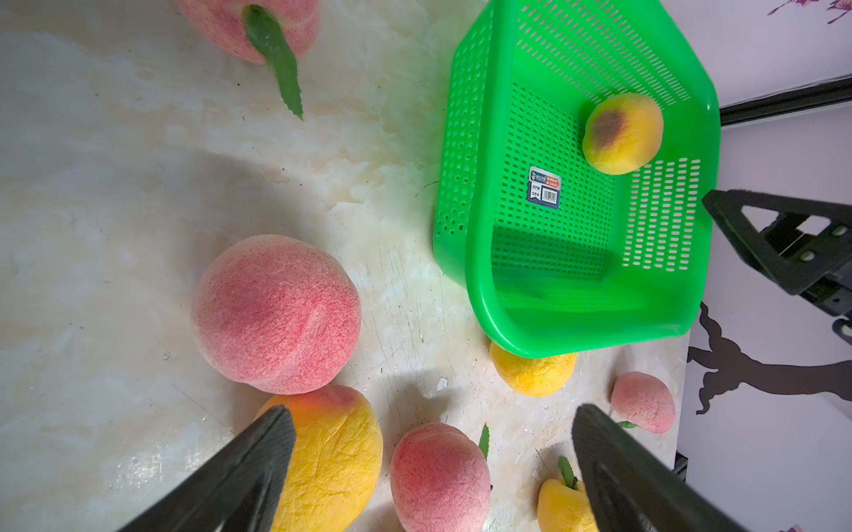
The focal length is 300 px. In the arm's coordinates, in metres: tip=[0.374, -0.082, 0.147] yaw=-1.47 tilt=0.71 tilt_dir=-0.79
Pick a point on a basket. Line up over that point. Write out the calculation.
Basket: at (479, 294)
Where the gripper would land: (352, 355)
Offset right in the image ~ 0.054 m
Offset up in the image ~ 0.030 m
Image right, in the arm's axes = (cos(yaw), sin(yaw)) = (cos(-1.47), sin(-1.47)) = (0.101, -0.995)
Image up, in the arm's axes = (-sin(yaw), cos(yaw)) = (0.995, 0.101)
Move = offset right * image right + offset up * image up = 0.054 * (0.101, -0.995) + 0.030 * (0.995, 0.101) = (0.035, -0.051) m
Goal = tip + move = (0.374, -0.082) + (0.035, -0.051) = (0.409, -0.133) m
Distance to move = sqrt(0.035**2 + (-0.051)**2) = 0.062 m
Lined up already (within 0.02 m)? 0.062 >= 0.02, so no
